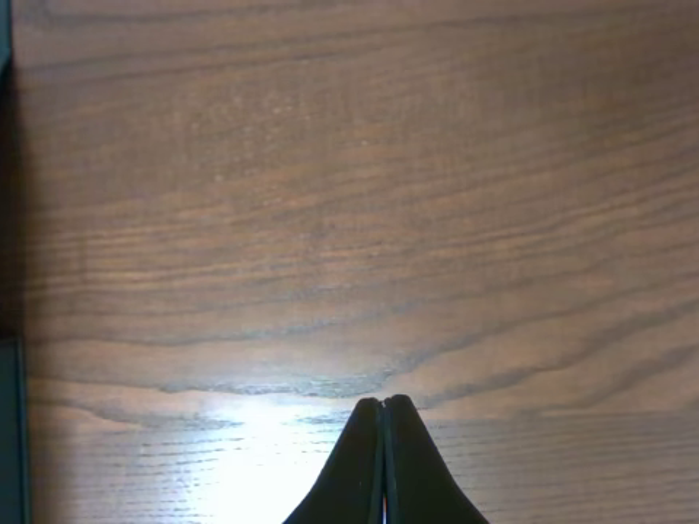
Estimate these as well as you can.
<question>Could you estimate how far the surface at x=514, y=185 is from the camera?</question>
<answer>22.6 cm</answer>
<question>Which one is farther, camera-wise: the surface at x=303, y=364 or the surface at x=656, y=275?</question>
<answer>The surface at x=303, y=364</answer>
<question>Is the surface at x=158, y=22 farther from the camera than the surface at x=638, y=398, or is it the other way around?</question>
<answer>The surface at x=158, y=22</answer>
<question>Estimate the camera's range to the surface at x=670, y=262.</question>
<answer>21.1 cm</answer>
